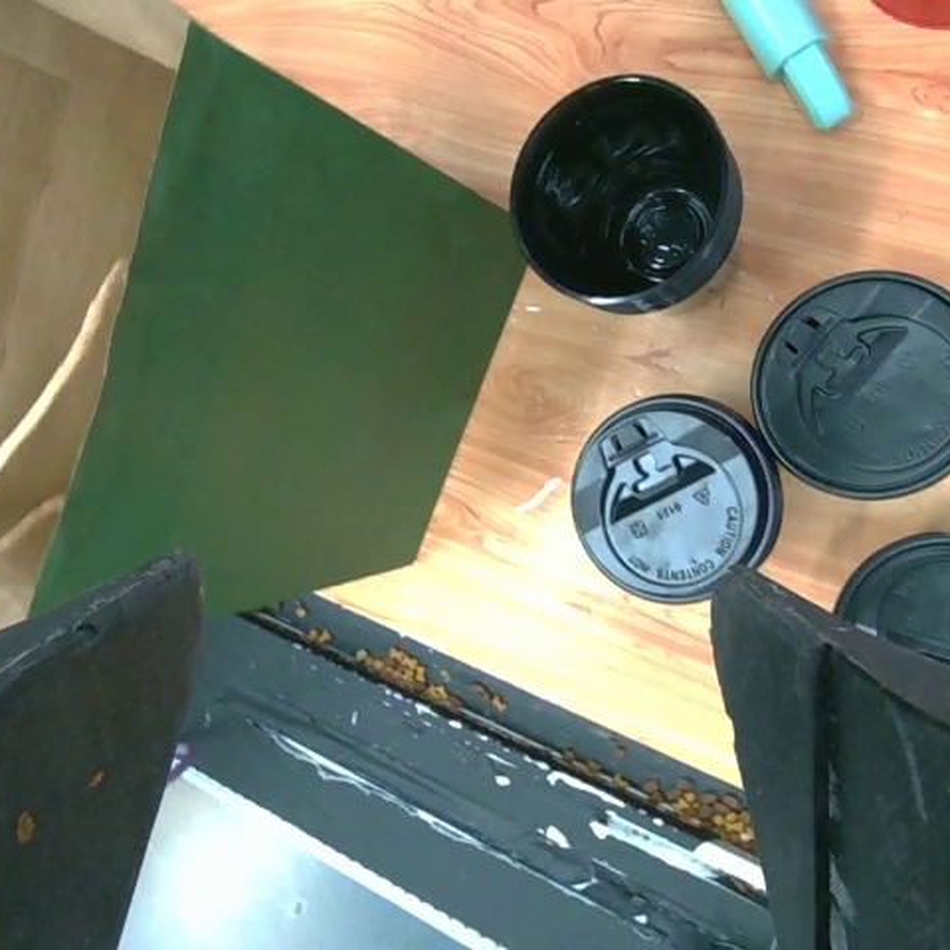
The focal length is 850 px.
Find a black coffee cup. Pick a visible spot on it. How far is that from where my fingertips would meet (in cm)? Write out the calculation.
Where the fingertips would meet: at (454, 573), depth ≈ 14.9 cm
Black coffee cup: at (628, 179), depth ≈ 39.7 cm
Forward = object depth - fingertip depth = 39.7 - 14.9 = 24.8 cm
Right of the fingertips ≈ 7.2 cm
Down from the fingertips ≈ -15.4 cm
Total distance = sqrt(forward^2 + right^2 + down^2) = sqrt(24.8^2 + 7.2^2 + (-15.4)^2) = 30.1 cm
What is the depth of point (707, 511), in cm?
34.9
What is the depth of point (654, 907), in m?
0.47
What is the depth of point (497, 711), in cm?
52.6
